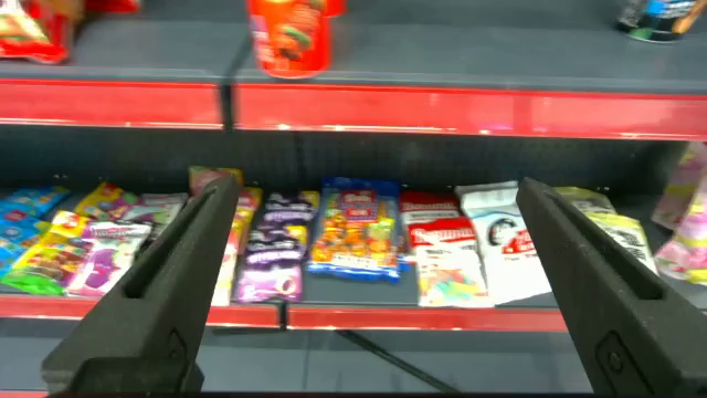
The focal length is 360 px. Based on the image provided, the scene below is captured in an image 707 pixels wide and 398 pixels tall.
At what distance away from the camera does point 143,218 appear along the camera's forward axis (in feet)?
2.330

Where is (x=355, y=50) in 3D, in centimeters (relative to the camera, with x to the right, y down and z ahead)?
(0.2, -15.5, 36.0)

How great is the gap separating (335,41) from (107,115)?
8.99 inches

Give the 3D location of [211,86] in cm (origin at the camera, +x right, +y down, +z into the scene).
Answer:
(-12.4, -10.4, 31.7)

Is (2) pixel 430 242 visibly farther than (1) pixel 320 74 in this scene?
Yes

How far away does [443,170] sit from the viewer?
30.03 inches

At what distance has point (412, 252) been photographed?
658 mm

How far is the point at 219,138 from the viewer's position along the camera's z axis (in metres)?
0.728

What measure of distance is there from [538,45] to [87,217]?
2.714 feet

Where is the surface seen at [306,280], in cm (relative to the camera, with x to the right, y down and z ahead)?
(-8.1, 12.9, 63.3)

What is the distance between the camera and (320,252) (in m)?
0.643

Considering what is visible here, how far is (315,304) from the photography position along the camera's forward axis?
0.610 m

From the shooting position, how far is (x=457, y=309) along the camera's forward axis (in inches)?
24.36

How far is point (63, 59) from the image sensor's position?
0.345m

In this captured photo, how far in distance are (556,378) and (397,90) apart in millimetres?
934

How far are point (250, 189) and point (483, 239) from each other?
47.4cm

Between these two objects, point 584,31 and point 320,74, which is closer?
point 320,74

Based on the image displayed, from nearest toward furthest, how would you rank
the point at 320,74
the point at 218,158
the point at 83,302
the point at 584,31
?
the point at 320,74, the point at 584,31, the point at 83,302, the point at 218,158

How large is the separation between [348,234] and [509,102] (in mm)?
409

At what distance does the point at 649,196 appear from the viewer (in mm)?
781

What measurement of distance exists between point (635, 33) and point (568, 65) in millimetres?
133

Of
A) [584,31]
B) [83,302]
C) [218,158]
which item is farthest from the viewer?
[218,158]

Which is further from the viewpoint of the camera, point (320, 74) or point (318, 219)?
point (318, 219)
